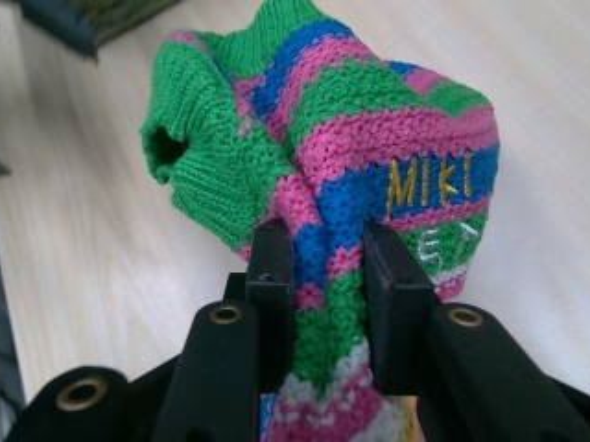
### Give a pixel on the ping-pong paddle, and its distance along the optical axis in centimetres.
ping-pong paddle not visible

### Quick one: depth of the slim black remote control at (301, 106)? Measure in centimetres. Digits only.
not in frame

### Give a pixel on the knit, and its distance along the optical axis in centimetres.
(325, 267), 9.1 cm

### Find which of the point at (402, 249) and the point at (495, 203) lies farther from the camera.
point at (495, 203)

